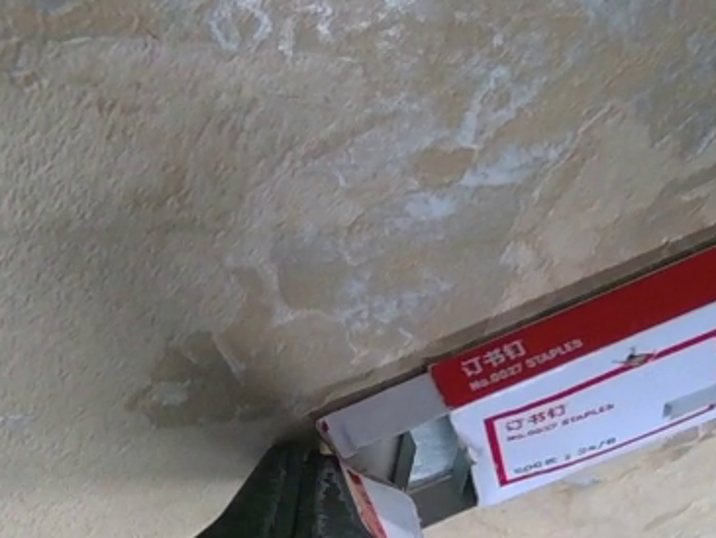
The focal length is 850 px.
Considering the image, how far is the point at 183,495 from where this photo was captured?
0.476ft

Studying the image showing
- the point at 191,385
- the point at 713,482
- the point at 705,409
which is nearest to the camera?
the point at 191,385

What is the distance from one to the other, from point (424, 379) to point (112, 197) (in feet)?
0.205

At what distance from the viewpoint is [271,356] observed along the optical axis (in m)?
0.127

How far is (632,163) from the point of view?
0.123 metres

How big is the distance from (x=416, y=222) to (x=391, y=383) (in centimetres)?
3.6

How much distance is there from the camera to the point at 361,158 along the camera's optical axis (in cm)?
10.7

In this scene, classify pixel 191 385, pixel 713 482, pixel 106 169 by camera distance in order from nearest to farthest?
pixel 106 169
pixel 191 385
pixel 713 482

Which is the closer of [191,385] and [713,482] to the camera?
[191,385]

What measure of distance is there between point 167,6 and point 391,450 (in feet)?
0.278

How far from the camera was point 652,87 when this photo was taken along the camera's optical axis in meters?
0.113

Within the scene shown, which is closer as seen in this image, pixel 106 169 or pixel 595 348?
pixel 106 169

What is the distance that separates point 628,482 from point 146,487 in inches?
4.70

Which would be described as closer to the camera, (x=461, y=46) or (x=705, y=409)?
(x=461, y=46)

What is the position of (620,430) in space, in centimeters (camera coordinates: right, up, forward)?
(4.7, -2.9, 15.1)

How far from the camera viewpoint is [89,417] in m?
0.124

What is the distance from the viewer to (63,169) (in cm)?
9.4

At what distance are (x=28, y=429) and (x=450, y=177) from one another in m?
0.071

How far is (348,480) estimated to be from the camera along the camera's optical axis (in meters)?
0.132

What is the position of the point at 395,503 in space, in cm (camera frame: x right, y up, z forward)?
(0.6, -4.1, 14.6)

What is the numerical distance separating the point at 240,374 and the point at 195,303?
18 mm

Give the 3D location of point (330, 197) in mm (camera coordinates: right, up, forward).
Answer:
(-4, 9, 109)

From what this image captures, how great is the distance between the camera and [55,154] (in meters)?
0.092
